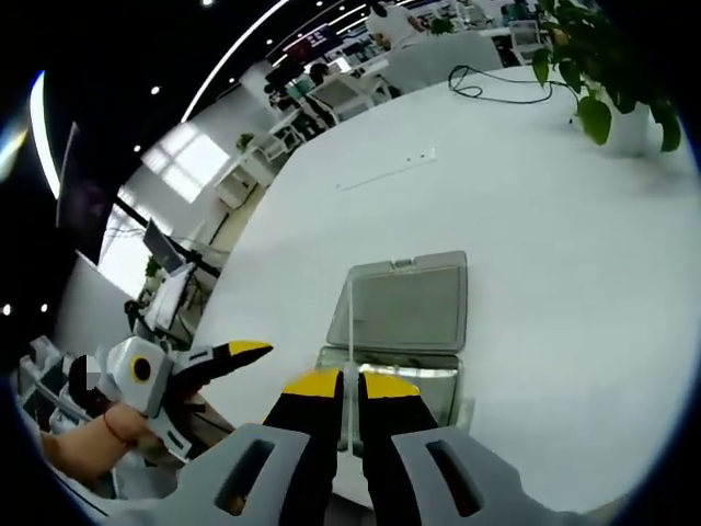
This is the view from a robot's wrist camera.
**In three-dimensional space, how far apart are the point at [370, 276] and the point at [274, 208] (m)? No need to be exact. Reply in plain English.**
That's roughly 0.59 m.

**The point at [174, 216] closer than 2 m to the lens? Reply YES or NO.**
NO

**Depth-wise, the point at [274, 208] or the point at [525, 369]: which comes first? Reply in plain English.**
The point at [525, 369] is closer to the camera.

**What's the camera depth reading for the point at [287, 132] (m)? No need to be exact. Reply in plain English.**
Around 3.08 m.

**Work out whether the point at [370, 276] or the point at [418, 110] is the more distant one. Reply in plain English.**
The point at [418, 110] is the more distant one.

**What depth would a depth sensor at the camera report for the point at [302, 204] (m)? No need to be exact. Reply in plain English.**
The point at [302, 204] sits about 0.64 m away.

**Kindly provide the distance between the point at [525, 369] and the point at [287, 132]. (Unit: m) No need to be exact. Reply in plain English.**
About 3.85 m, straight-line.

